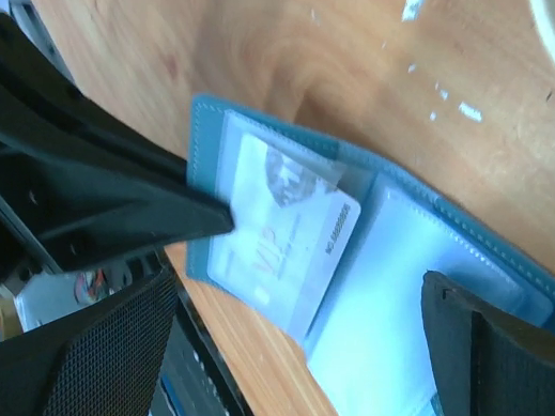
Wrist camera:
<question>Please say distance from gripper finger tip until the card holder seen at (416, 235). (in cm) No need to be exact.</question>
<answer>Roughly 4 cm</answer>
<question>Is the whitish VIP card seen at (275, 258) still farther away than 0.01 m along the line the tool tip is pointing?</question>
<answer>Yes</answer>
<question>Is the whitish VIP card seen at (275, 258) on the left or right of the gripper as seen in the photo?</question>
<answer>Left</answer>
